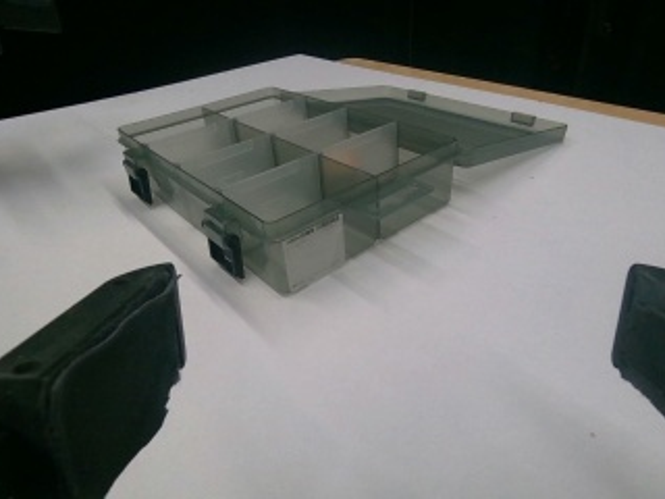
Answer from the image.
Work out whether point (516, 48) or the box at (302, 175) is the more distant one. point (516, 48)
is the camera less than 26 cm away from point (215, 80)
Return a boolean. false
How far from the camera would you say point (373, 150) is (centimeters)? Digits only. 27.8
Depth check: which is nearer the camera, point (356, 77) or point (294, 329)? point (294, 329)
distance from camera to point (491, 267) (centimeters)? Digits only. 22.3
